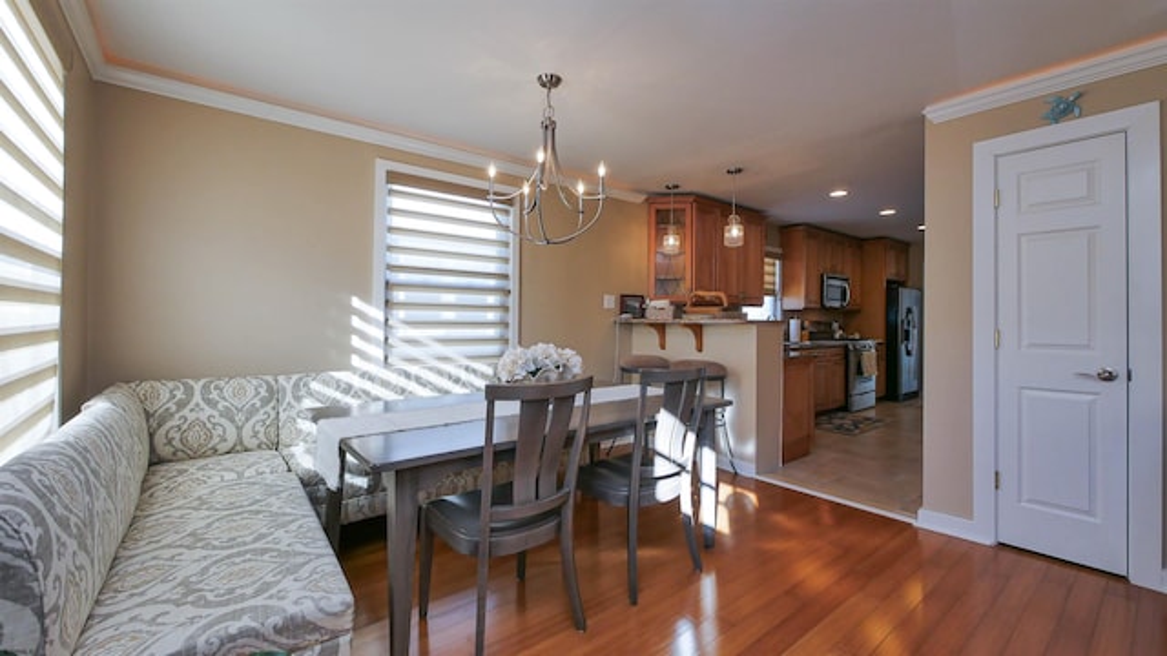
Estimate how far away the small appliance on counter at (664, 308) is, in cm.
434.8
